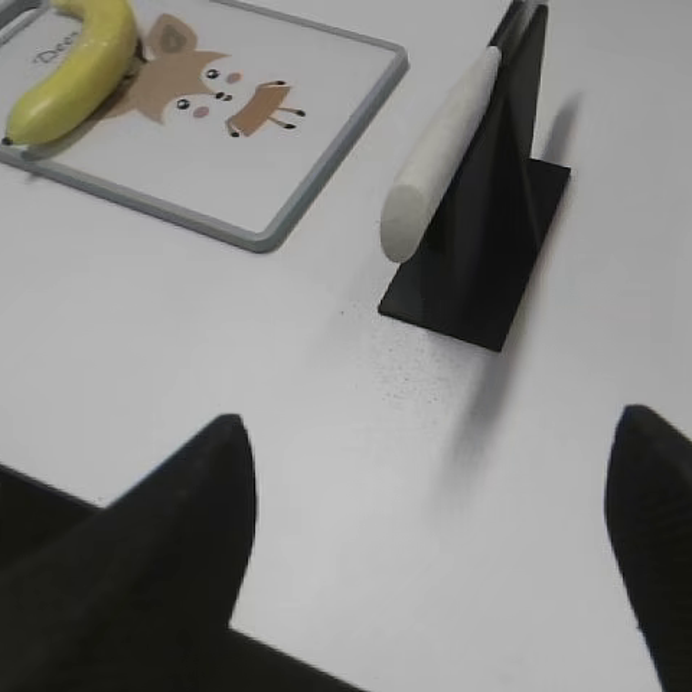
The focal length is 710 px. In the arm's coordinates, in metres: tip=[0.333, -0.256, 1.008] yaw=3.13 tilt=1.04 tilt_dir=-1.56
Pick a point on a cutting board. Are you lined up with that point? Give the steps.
Cutting board: at (224, 133)
Where the gripper would land if lowered straight down: (449, 687)
Error right in the image ≈ -0.152 m
Error up in the image ≈ 0.351 m
Image right, in the arm's axes = (cos(yaw), sin(yaw)) = (cos(3.13), sin(3.13)) = (-1.000, 0.012)
Image up, in the arm's axes = (-sin(yaw), cos(yaw)) = (-0.012, -1.000)
Move = error right × image right + error up × image up = -0.152 × (-1.000, 0.012) + 0.351 × (-0.012, -1.000) = (0.148, -0.353) m
New position = tip + move = (0.333, -0.256) + (0.148, -0.353) = (0.481, -0.609) m
Distance to move = √(0.148² + (-0.353)²) = 0.383 m
Lined up (within 0.02 m)? 0.383 ≥ 0.02, so no
